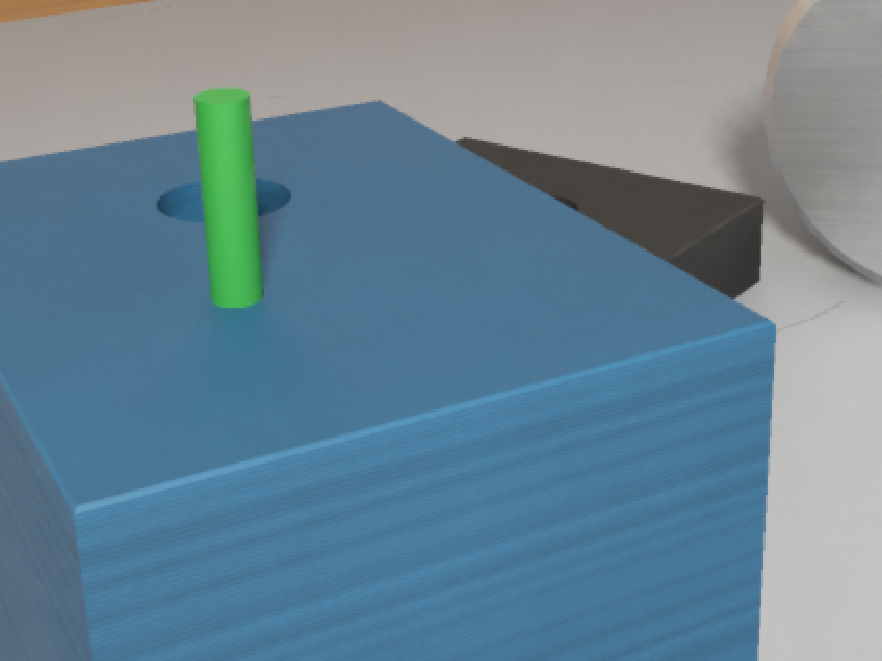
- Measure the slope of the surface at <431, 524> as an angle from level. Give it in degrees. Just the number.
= 90
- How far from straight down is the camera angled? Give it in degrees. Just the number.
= 65
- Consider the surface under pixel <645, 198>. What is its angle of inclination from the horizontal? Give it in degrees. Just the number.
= 0
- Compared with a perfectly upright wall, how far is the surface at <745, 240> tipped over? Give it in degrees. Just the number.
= 0
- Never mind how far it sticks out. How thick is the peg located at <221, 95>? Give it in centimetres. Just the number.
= 0.6
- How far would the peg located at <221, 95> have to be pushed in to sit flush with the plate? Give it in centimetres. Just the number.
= 2.4
